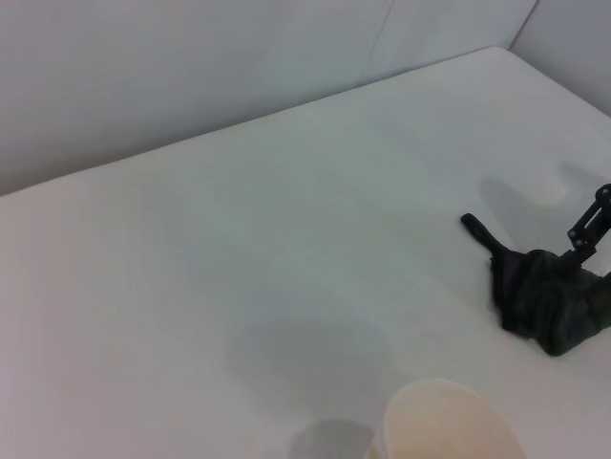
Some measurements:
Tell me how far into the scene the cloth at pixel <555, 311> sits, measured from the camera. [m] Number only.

0.439

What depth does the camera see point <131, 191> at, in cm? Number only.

41.6

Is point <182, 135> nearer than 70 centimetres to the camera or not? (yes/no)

yes

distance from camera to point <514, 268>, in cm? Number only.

47.1

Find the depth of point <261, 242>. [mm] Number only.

423

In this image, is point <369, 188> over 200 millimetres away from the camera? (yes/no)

yes

